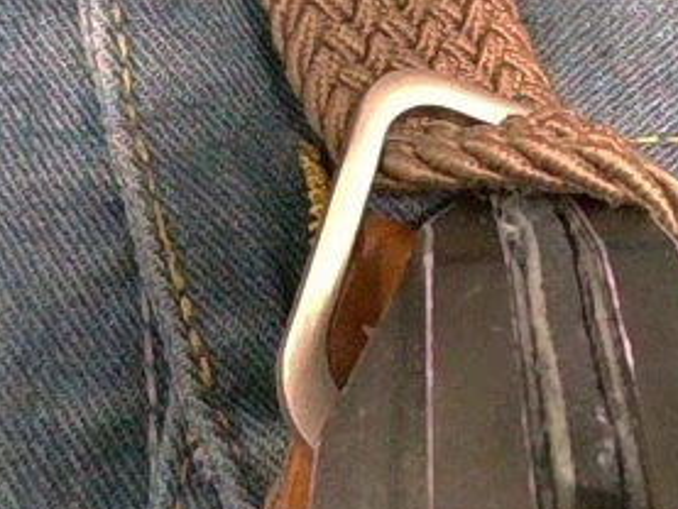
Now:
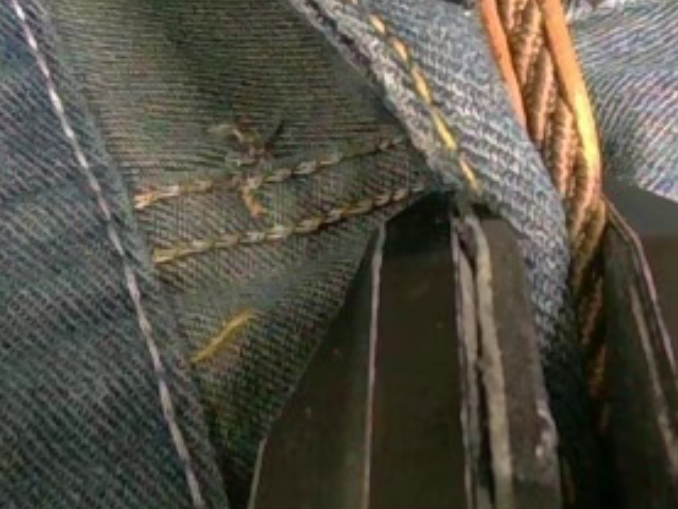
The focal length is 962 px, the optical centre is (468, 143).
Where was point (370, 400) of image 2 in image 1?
on the gripper
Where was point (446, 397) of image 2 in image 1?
on the gripper
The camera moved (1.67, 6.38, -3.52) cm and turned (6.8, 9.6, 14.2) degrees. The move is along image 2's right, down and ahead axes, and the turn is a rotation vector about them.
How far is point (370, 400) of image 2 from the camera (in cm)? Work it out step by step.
In image 1: it moves with the camera, so can't triangulate
Estimated depth ≈ 6.5 cm
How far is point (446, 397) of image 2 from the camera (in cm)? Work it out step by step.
In image 1: it moves with the camera, so can't triangulate
Estimated depth ≈ 6.5 cm
